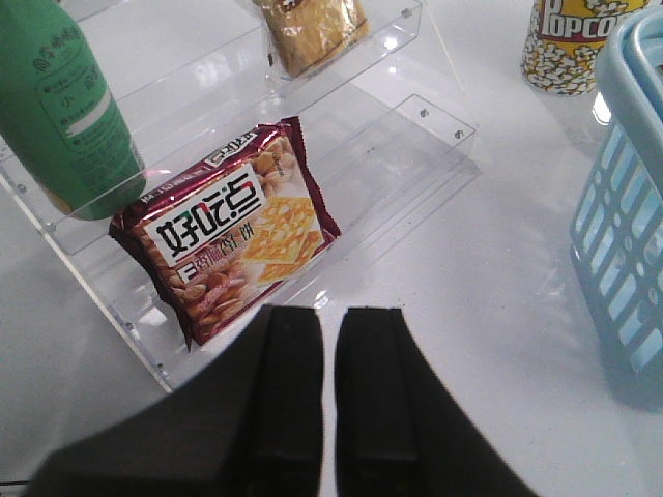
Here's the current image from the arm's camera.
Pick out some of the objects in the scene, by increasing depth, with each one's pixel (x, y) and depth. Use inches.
green bottle: [60, 116]; 11.0 in
blue plastic basket: [616, 228]; 13.5 in
red snack package: [247, 218]; 13.9 in
brown snack package: [306, 34]; 15.3 in
yellow popcorn can: [564, 40]; 19.7 in
clear acrylic tray: [374, 163]; 20.0 in

